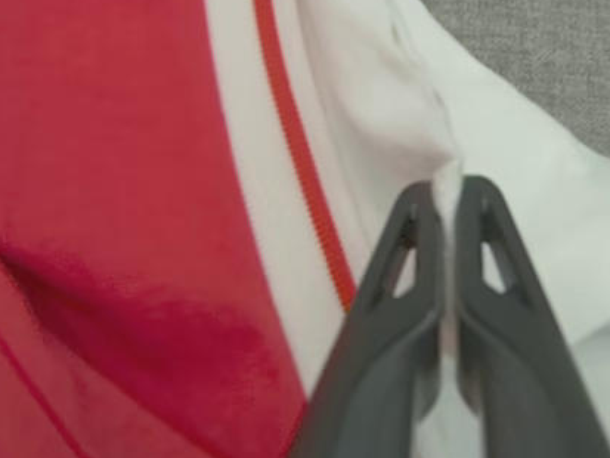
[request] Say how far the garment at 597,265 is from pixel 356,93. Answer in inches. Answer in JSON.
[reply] {"value_in": 1.8}
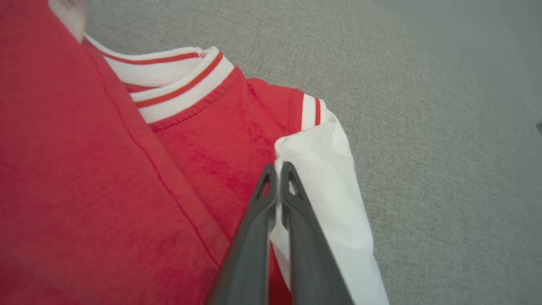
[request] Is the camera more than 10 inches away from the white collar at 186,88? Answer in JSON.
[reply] {"value": false}
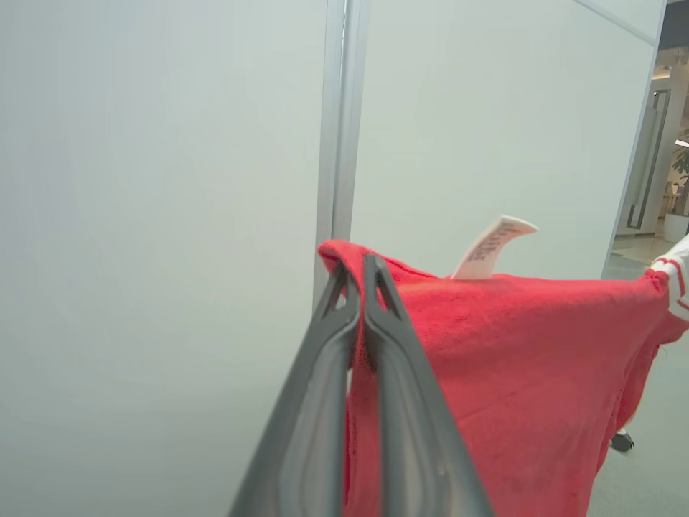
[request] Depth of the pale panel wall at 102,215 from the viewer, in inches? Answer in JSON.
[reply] {"value_in": 17.2}
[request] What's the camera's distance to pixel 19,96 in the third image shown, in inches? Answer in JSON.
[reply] {"value_in": 14.3}
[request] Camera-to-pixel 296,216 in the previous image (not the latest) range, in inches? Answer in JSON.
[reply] {"value_in": 2.8}
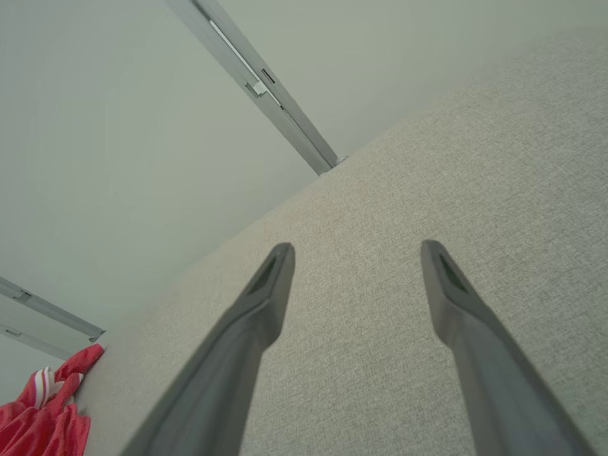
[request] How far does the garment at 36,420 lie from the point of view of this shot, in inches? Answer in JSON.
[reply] {"value_in": 16.4}
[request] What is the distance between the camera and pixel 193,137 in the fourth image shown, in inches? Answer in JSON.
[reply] {"value_in": 29.4}
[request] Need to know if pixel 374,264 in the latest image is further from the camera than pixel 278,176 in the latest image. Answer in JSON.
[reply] {"value": false}
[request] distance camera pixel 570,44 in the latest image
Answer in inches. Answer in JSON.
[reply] {"value_in": 11.1}
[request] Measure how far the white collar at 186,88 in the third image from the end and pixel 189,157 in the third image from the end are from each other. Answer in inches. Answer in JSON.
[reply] {"value_in": 1.7}
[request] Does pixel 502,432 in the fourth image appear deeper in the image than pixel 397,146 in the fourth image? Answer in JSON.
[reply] {"value": false}
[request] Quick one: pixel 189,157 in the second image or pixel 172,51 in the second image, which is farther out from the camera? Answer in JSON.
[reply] {"value": "pixel 172,51 in the second image"}
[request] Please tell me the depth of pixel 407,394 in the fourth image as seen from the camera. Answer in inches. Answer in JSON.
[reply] {"value_in": 7.3}
